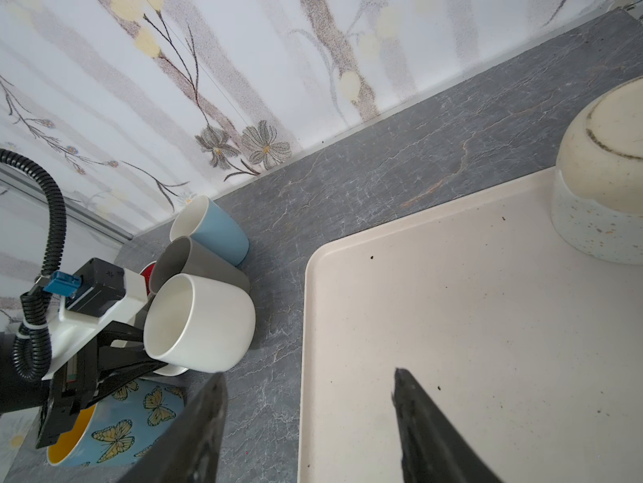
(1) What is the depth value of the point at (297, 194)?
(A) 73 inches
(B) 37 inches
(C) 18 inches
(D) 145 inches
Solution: (C) 18 inches
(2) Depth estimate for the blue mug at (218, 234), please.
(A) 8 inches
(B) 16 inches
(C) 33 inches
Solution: (B) 16 inches
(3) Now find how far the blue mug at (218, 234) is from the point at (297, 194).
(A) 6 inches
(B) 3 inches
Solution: (A) 6 inches
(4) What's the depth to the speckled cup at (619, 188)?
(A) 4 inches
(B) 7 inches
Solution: (B) 7 inches
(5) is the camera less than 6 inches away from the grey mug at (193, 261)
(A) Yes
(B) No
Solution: (B) No
